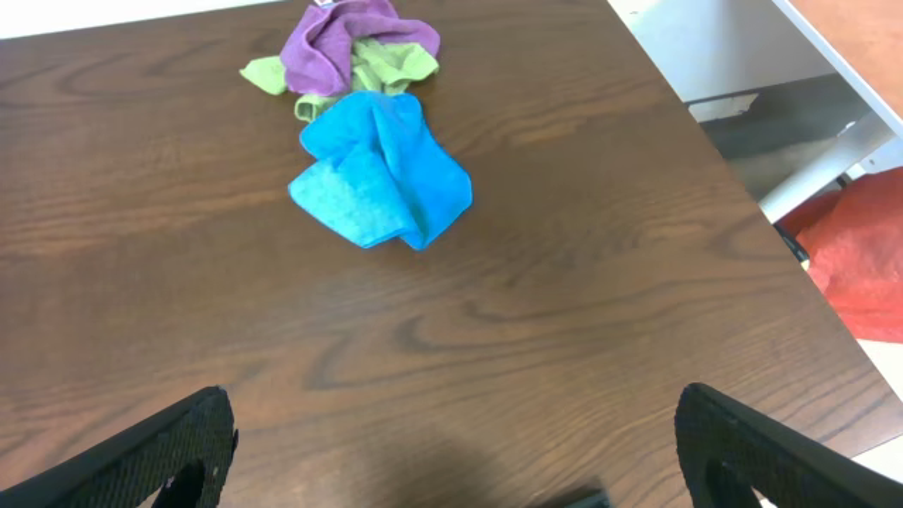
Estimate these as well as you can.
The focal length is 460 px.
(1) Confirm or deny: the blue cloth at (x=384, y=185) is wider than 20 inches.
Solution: No.
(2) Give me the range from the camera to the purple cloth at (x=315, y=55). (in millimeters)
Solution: 510 millimeters, roughly.
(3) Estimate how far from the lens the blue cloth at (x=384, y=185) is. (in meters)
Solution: I'd estimate 0.48 meters.
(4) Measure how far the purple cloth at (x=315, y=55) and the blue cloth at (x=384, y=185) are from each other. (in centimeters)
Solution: They're about 17 centimeters apart.
